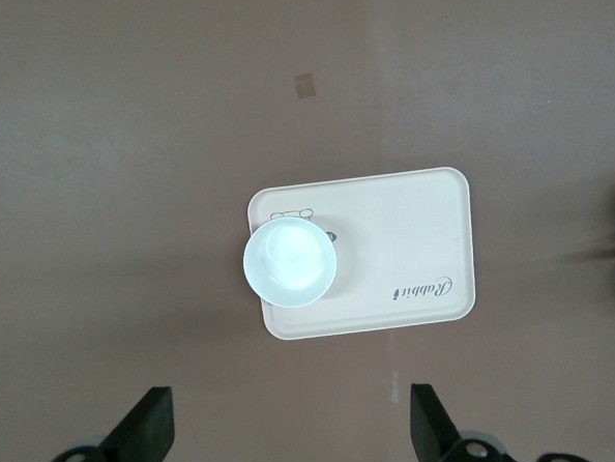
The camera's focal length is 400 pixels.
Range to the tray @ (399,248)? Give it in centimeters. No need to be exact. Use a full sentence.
The distance between the lens and the tray @ (399,248) is 57 centimeters.
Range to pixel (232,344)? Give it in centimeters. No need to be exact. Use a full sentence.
The distance between the lens and pixel (232,344) is 59 centimeters.
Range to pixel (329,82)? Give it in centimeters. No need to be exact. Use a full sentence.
The distance between the lens and pixel (329,82) is 54 centimeters.
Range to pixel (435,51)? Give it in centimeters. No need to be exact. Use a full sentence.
The distance between the lens and pixel (435,51) is 53 centimeters.
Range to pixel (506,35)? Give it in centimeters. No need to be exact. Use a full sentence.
The distance between the lens and pixel (506,35) is 52 centimeters.
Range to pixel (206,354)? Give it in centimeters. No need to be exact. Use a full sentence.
The distance between the lens and pixel (206,354) is 60 centimeters.
